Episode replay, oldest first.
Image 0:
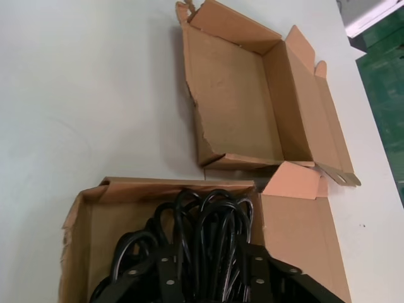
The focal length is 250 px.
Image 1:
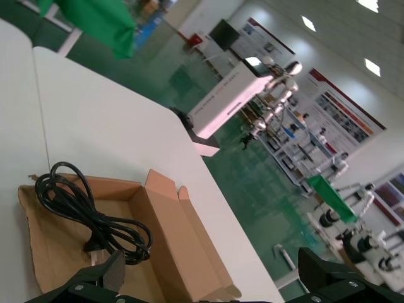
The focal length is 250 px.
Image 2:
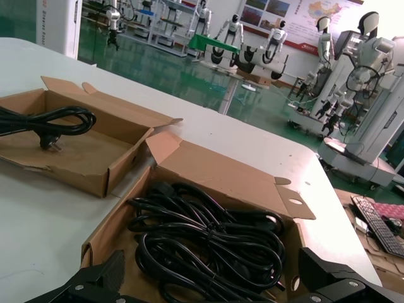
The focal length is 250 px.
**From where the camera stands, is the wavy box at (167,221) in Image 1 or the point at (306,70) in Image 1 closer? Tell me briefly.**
Closer: the wavy box at (167,221) in Image 1

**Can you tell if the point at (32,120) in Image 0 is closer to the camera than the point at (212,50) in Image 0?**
yes

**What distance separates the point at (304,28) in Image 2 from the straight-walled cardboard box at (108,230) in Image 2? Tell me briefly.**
Roughly 5459 mm in a straight line.

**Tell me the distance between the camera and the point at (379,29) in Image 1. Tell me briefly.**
3847 mm from the camera.

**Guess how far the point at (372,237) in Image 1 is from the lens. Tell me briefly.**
1408 mm.

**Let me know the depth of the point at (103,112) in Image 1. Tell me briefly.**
About 674 mm.

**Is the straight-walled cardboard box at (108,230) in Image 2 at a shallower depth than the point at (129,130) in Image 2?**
yes

